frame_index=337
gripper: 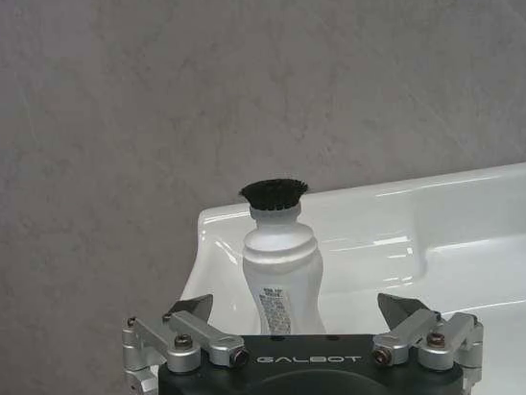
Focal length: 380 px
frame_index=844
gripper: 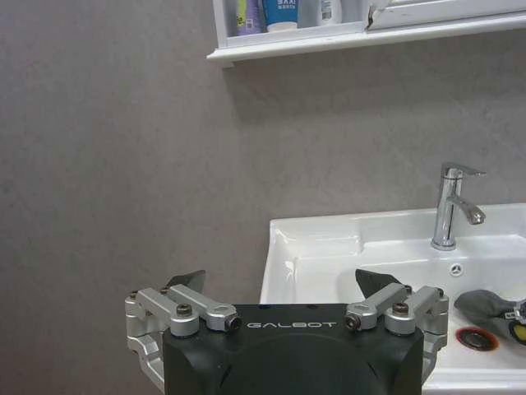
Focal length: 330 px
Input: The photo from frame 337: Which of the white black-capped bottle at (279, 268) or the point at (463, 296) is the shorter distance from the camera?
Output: Looks like the white black-capped bottle at (279, 268).
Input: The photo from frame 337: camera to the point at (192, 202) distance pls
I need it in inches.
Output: The depth is 16.3 inches.
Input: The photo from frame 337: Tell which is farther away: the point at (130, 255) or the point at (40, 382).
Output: The point at (40, 382) lies farther out.
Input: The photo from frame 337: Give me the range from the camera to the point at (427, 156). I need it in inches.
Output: 14.9 inches or so.
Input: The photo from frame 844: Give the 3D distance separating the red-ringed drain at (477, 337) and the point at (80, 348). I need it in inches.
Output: Straight line: 42.8 inches.
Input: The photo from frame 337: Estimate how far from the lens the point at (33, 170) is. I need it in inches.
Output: Around 16.3 inches.
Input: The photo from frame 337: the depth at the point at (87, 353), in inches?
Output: Somewhere near 19.9 inches.
